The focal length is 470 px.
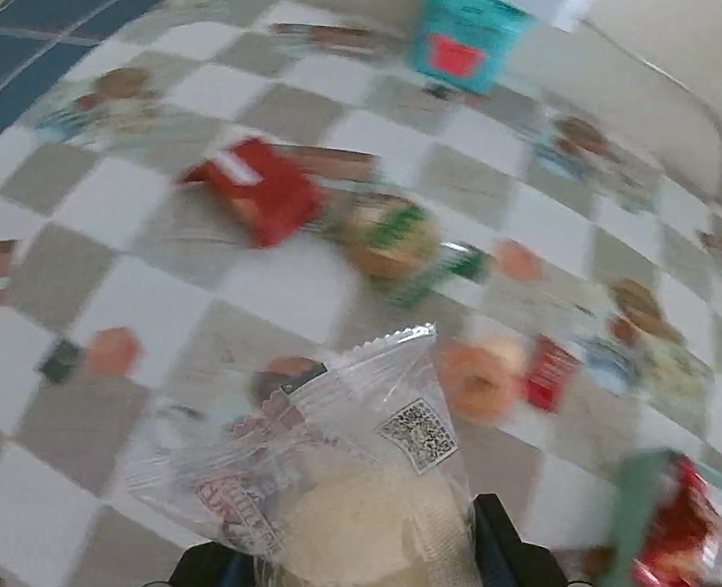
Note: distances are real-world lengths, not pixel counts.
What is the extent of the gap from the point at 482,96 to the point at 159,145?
26.2 cm

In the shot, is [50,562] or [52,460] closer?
[50,562]

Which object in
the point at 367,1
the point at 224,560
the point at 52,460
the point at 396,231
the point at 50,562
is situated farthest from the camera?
the point at 367,1

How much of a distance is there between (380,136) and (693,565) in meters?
0.331

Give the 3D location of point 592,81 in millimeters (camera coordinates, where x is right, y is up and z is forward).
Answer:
(212, 210, 376)

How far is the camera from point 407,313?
10.22 inches

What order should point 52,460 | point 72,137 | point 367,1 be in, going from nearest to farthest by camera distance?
point 52,460, point 72,137, point 367,1

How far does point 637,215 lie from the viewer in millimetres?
344

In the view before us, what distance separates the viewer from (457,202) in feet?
1.004

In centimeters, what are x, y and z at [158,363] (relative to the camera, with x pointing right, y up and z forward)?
(-10.4, -3.3, 22.3)

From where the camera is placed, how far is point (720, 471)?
247 mm

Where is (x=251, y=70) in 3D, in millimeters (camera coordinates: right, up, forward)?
(-86, 183, 345)

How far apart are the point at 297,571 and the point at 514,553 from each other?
4.6 cm

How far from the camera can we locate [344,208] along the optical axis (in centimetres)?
28.7

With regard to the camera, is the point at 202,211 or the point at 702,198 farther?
the point at 702,198

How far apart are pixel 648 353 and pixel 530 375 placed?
10.4 cm

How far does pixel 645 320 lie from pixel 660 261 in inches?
2.69

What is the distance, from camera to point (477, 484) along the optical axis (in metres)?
0.220

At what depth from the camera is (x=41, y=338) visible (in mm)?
217

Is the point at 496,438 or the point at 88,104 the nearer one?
the point at 496,438

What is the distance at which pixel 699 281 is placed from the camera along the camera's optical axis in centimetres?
32.7

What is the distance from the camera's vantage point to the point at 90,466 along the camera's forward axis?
0.627ft

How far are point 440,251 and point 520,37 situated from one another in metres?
0.256
